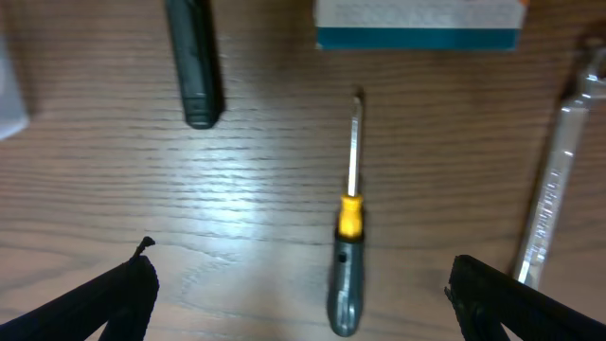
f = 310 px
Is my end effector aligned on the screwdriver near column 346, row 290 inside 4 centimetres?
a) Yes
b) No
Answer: b
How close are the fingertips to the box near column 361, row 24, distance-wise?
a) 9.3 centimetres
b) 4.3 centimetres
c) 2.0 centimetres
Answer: a
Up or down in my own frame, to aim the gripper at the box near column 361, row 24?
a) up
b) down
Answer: a
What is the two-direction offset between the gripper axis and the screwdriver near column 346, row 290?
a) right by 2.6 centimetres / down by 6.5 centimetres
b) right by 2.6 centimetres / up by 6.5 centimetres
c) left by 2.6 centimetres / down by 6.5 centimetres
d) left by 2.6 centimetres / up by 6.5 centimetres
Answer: a
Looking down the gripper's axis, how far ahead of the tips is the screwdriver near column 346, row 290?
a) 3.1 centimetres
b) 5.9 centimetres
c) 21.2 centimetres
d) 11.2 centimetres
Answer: b
